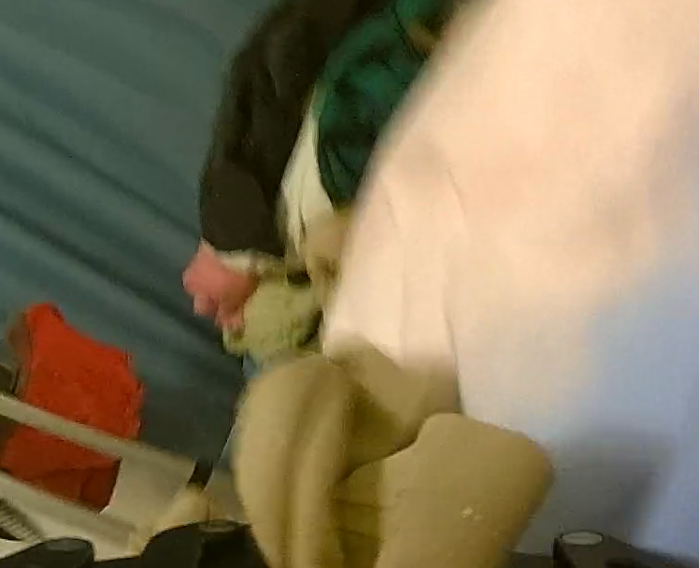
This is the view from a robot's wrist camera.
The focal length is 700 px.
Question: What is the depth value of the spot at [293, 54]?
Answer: 32.4 in

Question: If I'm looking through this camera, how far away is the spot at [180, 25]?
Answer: 46.4 in

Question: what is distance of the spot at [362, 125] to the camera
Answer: 31.9 in

